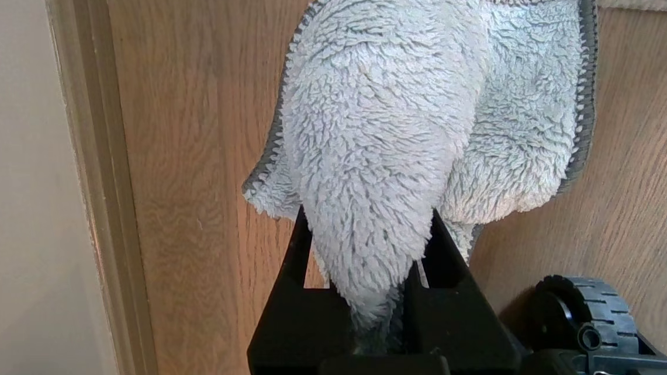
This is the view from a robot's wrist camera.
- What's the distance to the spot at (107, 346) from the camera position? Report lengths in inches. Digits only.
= 19.2
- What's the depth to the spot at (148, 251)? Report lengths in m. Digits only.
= 0.526
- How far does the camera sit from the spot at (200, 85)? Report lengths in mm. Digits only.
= 442
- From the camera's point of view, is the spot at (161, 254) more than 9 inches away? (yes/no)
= Yes.
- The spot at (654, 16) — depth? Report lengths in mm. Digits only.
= 419
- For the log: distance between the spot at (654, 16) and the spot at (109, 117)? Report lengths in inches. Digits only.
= 24.0
